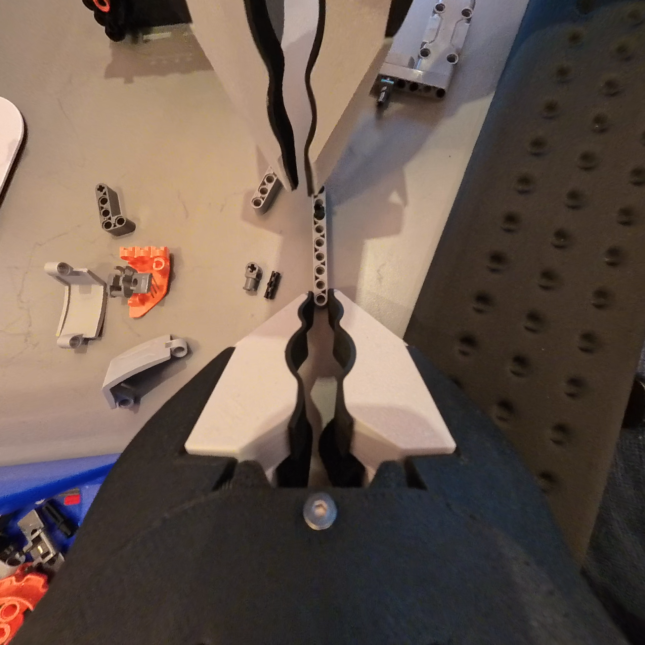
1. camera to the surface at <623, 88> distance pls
Around 5.4 inches.
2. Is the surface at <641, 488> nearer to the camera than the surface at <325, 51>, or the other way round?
Looks like the surface at <325, 51>.
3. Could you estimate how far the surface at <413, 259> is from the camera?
I'd say 6.1 inches.
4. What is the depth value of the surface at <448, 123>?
6.4 inches from the camera.
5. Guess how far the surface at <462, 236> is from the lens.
It's roughly 5.4 inches from the lens.
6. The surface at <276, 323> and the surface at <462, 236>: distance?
About 4.1 inches.
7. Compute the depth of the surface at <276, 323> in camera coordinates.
It's roughly 4.2 inches from the lens.
